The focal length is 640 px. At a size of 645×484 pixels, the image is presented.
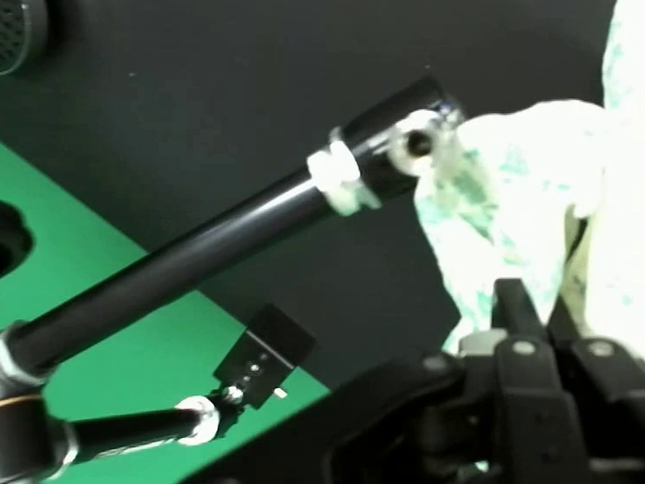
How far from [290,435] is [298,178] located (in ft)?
0.419

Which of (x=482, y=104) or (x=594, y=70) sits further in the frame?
(x=482, y=104)

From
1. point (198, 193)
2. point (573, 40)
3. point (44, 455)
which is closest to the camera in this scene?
point (44, 455)

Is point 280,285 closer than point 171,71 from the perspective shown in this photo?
No

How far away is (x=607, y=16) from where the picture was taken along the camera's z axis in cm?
29.6

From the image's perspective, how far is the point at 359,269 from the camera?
0.432 meters

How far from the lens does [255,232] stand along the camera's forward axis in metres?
0.229

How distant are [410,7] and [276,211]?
6.87 inches

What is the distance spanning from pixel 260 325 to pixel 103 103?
0.186 meters

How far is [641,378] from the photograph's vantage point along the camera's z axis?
109 millimetres

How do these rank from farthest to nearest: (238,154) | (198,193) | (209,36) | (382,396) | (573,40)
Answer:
(198,193), (238,154), (209,36), (573,40), (382,396)

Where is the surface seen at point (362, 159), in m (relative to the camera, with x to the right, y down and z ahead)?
(0.012, -0.025, 0.193)

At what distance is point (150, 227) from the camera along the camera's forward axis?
49.8cm

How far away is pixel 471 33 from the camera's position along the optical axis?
1.082ft

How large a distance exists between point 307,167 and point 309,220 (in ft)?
0.060

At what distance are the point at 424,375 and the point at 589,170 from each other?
0.093 meters

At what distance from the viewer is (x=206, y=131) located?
43.5cm

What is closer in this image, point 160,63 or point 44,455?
point 44,455

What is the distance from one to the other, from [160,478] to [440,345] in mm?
331

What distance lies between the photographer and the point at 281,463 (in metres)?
0.094

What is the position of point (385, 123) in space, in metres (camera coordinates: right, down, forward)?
(0.019, -0.035, 0.190)

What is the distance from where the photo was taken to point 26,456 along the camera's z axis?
0.854ft

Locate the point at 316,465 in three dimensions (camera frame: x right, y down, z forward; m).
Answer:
(-0.001, 0.032, 0.093)
